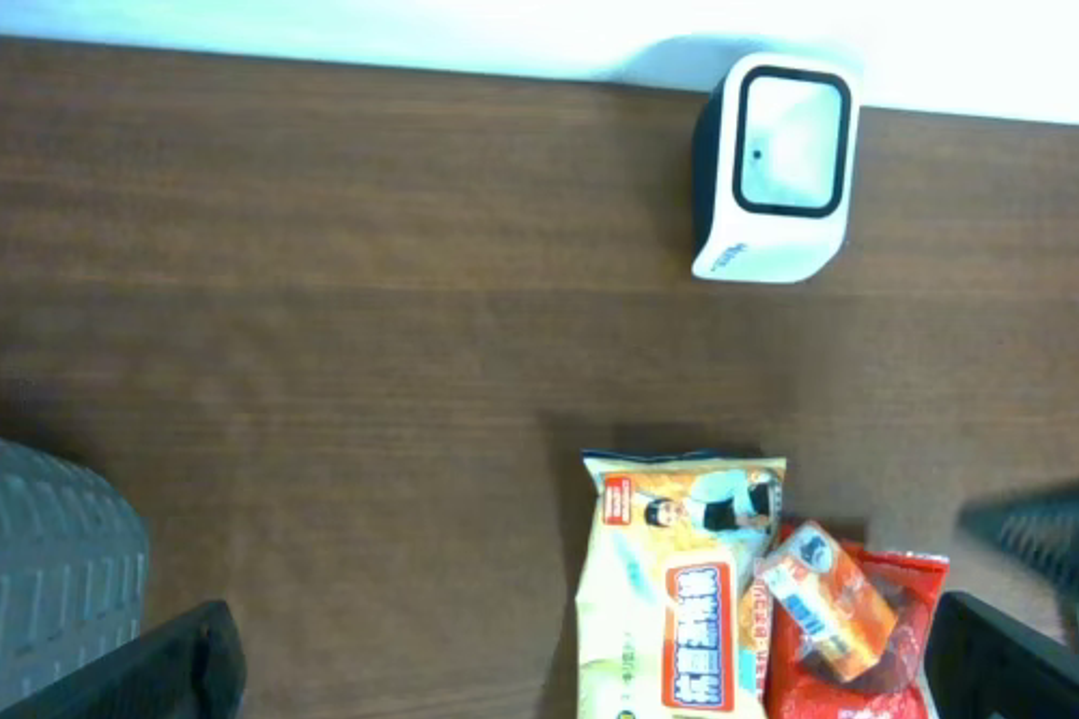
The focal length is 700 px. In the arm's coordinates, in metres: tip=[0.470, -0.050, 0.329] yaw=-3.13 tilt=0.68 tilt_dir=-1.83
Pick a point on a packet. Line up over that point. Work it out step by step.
Packet: pixel (670, 601)
Where the gripper would land: (469, 548)
Offset right in the picture ≈ 0.117 m
Offset up in the picture ≈ -0.029 m
Picture right, in the arm's axes = (cos(yaw), sin(yaw)) = (cos(-3.13), sin(-3.13)) = (-1.000, -0.012)
Picture up, in the arm's axes = (-sin(yaw), cos(yaw)) = (0.012, -1.000)
Move = offset right × picture right + offset up × picture up = 0.117 × (-1.000, -0.012) + (-0.029) × (0.012, -1.000) = (-0.117, 0.028) m
Target = tip + move = (0.470, -0.050) + (-0.117, 0.028) = (0.353, -0.022) m
Distance to move = √((-0.117)² + 0.028²) = 0.120 m
Already lined up (within 0.02 m)? 0.120 ≥ 0.02, so no
